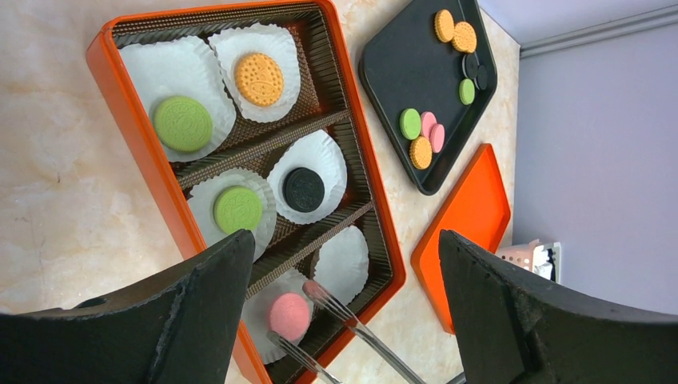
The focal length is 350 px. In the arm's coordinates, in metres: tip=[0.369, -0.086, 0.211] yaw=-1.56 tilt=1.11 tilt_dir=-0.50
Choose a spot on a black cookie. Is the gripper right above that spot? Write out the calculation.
Black cookie: at (302, 186)
Going straight down, the gripper lands at: (182, 220)
Gap right in the picture ≈ 0.113 m
Gap up in the picture ≈ 0.032 m
Picture right, in the arm's axes = (cos(yaw), sin(yaw)) = (cos(-1.56), sin(-1.56)) = (0.011, -1.000)
Picture up, in the arm's axes = (-sin(yaw), cos(yaw)) = (1.000, 0.011)
Move = gap right · picture right + gap up · picture up = 0.113 · (0.011, -1.000) + 0.032 · (1.000, 0.011) = (0.033, -0.113) m
Goal = tip + move = (0.369, -0.086) + (0.033, -0.113) = (0.402, -0.199) m
Length of the move = √(0.033² + (-0.113)²) = 0.118 m
Lined up (within 0.02 m)? 0.118 ≥ 0.02, so no
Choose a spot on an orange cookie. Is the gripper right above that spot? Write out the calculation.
Orange cookie: at (260, 82)
Going straight down, the gripper lands at: (182, 220)
Gap right in the picture ≈ 0.059 m
Gap up in the picture ≈ 0.125 m
Picture right, in the arm's axes = (cos(yaw), sin(yaw)) = (cos(-1.56), sin(-1.56)) = (0.011, -1.000)
Picture up, in the arm's axes = (-sin(yaw), cos(yaw)) = (1.000, 0.011)
Move = gap right · picture right + gap up · picture up = 0.059 · (0.011, -1.000) + 0.125 · (1.000, 0.011) = (0.126, -0.058) m
Goal = tip + move = (0.369, -0.086) + (0.126, -0.058) = (0.495, -0.144) m
Length of the move = √(0.126² + (-0.058)²) = 0.139 m
Lined up (within 0.02 m)? 0.139 ≥ 0.02, so no
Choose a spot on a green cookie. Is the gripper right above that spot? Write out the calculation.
Green cookie: at (182, 120)
Going straight down, the gripper lands at: (182, 220)
Gap right in the picture ≈ -0.007 m
Gap up in the picture ≈ 0.079 m
Picture right, in the arm's axes = (cos(yaw), sin(yaw)) = (cos(-1.56), sin(-1.56)) = (0.011, -1.000)
Picture up, in the arm's axes = (-sin(yaw), cos(yaw)) = (1.000, 0.011)
Move = gap right · picture right + gap up · picture up = -0.007 · (0.011, -1.000) + 0.079 · (1.000, 0.011) = (0.079, 0.008) m
Goal = tip + move = (0.369, -0.086) + (0.079, 0.008) = (0.448, -0.078) m
Length of the move = √(0.079² + 0.008²) = 0.079 m
Lined up (within 0.02 m)? 0.079 ≥ 0.02, so no
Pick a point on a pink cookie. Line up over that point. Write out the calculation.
Pink cookie: at (288, 314)
Going straight down, the gripper lands at: (182, 220)
Gap right in the picture ≈ 0.100 m
Gap up in the picture ≈ -0.097 m
Picture right, in the arm's axes = (cos(yaw), sin(yaw)) = (cos(-1.56), sin(-1.56)) = (0.011, -1.000)
Picture up, in the arm's axes = (-sin(yaw), cos(yaw)) = (1.000, 0.011)
Move = gap right · picture right + gap up · picture up = 0.100 · (0.011, -1.000) + (-0.097) · (1.000, 0.011) = (-0.096, -0.101) m
Goal = tip + move = (0.369, -0.086) + (-0.096, -0.101) = (0.273, -0.187) m
Length of the move = √((-0.096)² + (-0.101)²) = 0.139 m
Lined up before moving (within 0.02 m)? 0.139 ≥ 0.02, so no
